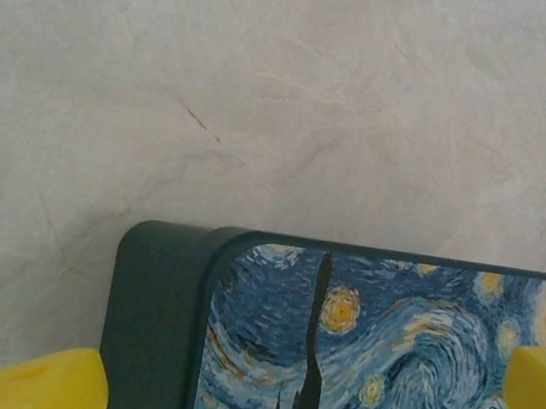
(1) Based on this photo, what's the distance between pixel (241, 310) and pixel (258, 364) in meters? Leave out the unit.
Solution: 0.014
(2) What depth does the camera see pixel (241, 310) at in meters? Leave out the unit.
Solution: 0.106
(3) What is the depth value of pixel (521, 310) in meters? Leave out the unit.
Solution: 0.171
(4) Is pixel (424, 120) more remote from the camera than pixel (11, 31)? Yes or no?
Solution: Yes
